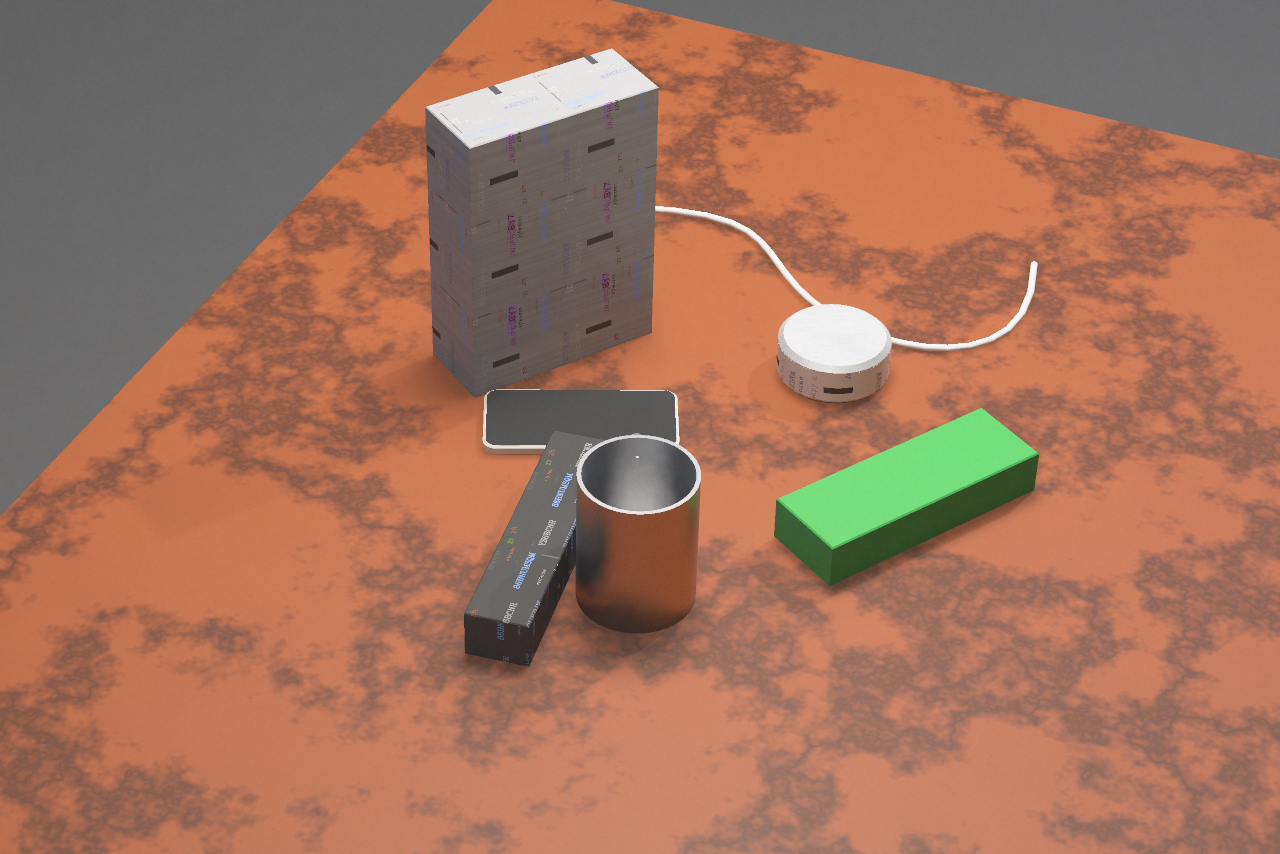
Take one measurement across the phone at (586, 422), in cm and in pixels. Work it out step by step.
Real size: about 14.2 cm
Edges: (483, 422), (678, 422)
Size in pixels = 678 - 483 = 195 px
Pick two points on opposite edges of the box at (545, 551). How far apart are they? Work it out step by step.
Real size: about 5.3 cm
Edges: (504, 532), (574, 564)
Size in pixels = sqrt((574 - 504)^2 + (564 - 532)^2) = 77 px
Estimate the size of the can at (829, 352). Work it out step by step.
Real size: about 8.4 cm
Edges: (777, 348), (889, 358)
Size in pixels = sqrt((889 - 777)^2 + (358 - 348)^2) = 112 px
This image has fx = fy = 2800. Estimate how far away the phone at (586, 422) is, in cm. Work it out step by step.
Distance = focal length * real size / size in pixels = 2800 * 14.2 / 195 = 203.9 cm
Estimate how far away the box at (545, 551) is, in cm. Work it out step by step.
Distance = focal length * real size / size in pixels = 2800 * 5.3 / 77 = 192.7 cm
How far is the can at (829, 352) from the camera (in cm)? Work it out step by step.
Distance = focal length * real size / size in pixels = 2800 * 8.4 / 112 = 210.0 cm
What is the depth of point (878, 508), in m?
1.93
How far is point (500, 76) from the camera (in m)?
2.43
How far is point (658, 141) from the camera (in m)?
2.35
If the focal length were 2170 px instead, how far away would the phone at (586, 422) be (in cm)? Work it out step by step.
Distance = focal length * real size / size in pixels = 2170 * 14.2 / 195 = 158.0 cm
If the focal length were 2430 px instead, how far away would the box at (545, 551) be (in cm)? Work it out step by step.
Distance = focal length * real size / size in pixels = 2430 * 5.3 / 77 = 167.3 cm
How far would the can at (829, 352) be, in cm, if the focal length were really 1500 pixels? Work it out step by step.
Distance = focal length * real size / size in pixels = 1500 * 8.4 / 112 = 112.5 cm
